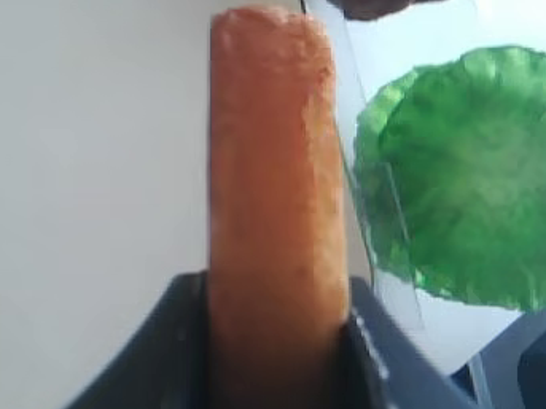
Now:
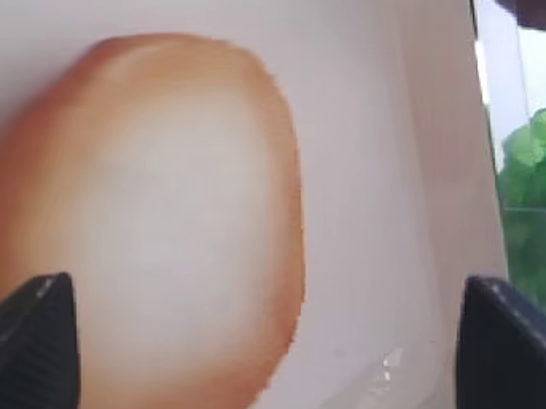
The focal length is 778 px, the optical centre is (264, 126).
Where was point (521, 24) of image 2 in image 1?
[347, 18]
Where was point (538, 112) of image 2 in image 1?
[381, 88]
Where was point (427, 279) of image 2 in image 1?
hidden
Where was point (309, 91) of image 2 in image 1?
[175, 74]
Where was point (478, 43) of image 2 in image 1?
hidden
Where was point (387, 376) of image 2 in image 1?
hidden
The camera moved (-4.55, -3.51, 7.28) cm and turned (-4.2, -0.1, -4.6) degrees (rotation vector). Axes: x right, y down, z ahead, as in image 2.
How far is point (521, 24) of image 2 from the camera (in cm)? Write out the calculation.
In image 1: (347, 18)
Lens distortion: small
With the camera's turn undone = (347, 18) rotated by (4.2, 0.1, 4.6) degrees = (360, -34)
Shift in x = 360 - 521 = -161 px
Pixels from centre = 360 - 264 = 96 px
Depth = (focal length × move right - pixels from centre × move ahead) / shift = (778 × (-4.55) - 96 × 7.28) / (-161) = (-3539.9 - 698.88) / (-161) = -4238.78 / (-161) = 26.3 cm
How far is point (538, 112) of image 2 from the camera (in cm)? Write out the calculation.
In image 1: (381, 88)
Lens distortion: small
With the camera's turn undone = (381, 88) rotated by (4.2, 0.1, 4.6) degrees = (388, 40)
Shift in x = 388 - 538 = -150 px
Pixels from centre = 388 - 264 = 124 px
Depth = (focal length × move right - pixels from centre × move ahead) / shift = (778 × (-4.55) - 124 × 7.28) / (-150) = (-3539.9 - 902.72) / (-150) = -4442.62 / (-150) = 29.6 cm
